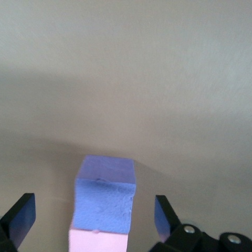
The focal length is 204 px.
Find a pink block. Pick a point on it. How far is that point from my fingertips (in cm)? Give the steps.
Where the fingertips would meet: at (95, 205), depth ≈ 16.4 cm
Pink block: at (98, 242), depth ≈ 19.6 cm
Forward = object depth − fingertip depth = 19.6 − 16.4 = 3.2 cm
Right of the fingertips ≈ 0.0 cm
Down from the fingertips ≈ 4.9 cm
Straight-line distance = √(forward² + right² + down²) = √(3.2² + 0.0² + 4.9²) = 5.9 cm
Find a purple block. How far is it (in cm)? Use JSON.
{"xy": [105, 195], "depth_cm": 18.3}
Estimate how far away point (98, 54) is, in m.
0.218
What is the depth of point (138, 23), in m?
0.208
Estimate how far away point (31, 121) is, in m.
0.242
